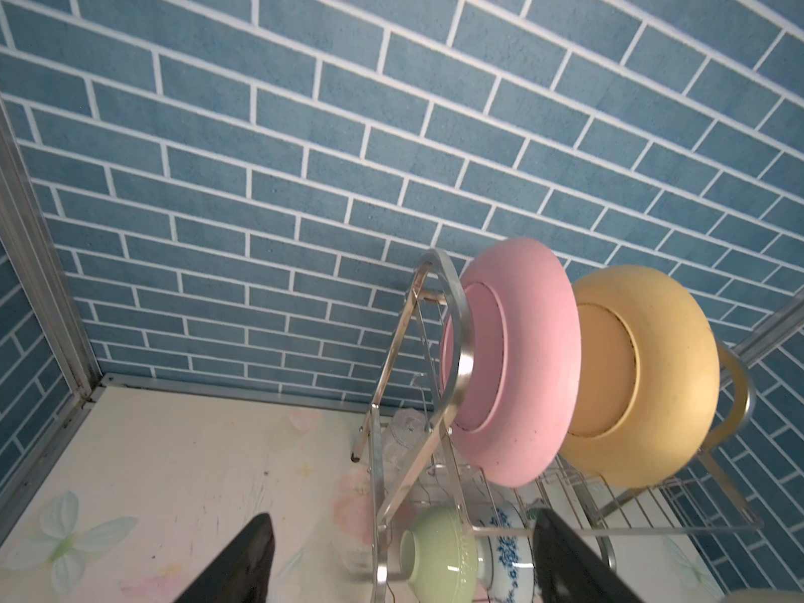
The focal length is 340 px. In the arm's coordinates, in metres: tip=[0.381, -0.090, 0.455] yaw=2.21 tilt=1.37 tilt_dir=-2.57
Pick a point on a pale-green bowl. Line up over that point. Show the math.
Pale-green bowl: pixel (438, 549)
Going straight down, the gripper lands: below the picture
Gap right in the picture ≈ 0.148 m
Gap up in the picture ≈ 0.115 m
Picture right, in the arm's axes = (cos(yaw), sin(yaw)) = (cos(2.21), sin(2.21)) = (-0.597, 0.803)
Picture up, in the arm's axes = (-sin(yaw), cos(yaw)) = (-0.803, -0.597)
Move = gap right × picture right + gap up × picture up = 0.148 × (-0.597, 0.803) + 0.115 × (-0.803, -0.597) = (-0.181, 0.050) m
New position = tip + move = (0.381, -0.090) + (-0.181, 0.050) = (0.200, -0.040) m
Length of the move = √((-0.181)² + 0.050²) = 0.188 m
Lined up to begin with (within 0.02 m)? 0.188 ≥ 0.02, so no
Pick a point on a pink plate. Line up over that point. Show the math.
Pink plate: pixel (512, 419)
Going straight down, the gripper lands: below the picture
Gap right in the picture ≈ 0.103 m
Gap up in the picture ≈ 0.102 m
Picture right, in the arm's axes = (cos(yaw), sin(yaw)) = (cos(2.21), sin(2.21)) = (-0.597, 0.803)
Picture up, in the arm's axes = (-sin(yaw), cos(yaw)) = (-0.803, -0.597)
Move = gap right × picture right + gap up × picture up = 0.103 × (-0.597, 0.803) + 0.102 × (-0.803, -0.597) = (-0.143, 0.022) m
New position = tip + move = (0.381, -0.090) + (-0.143, 0.022) = (0.238, -0.068) m
Length of the move = √((-0.143)² + 0.022²) = 0.145 m
Lined up to begin with (within 0.02 m)? 0.145 ≥ 0.02, so no
